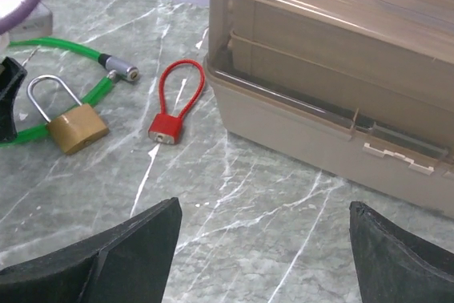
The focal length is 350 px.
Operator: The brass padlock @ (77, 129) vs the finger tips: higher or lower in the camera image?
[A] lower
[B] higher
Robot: [B] higher
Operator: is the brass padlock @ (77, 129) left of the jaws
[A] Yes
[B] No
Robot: [A] Yes
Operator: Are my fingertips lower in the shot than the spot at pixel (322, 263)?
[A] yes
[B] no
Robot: [B] no
